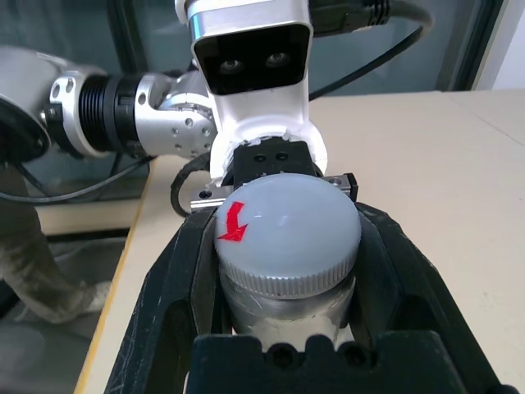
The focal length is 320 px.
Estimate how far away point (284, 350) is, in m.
0.063
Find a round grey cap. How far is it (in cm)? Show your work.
Location: (289, 227)
Edges: (216, 235), (360, 235)
Apparent size = 360 − 216 = 144 px
Physical size ≈ 4.7 cm
Distance = focal length × physical size ÷ apparent size = 320 × 4.7 ÷ 144 = 10.4 cm
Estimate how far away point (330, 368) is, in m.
0.059
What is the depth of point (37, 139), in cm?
25.4
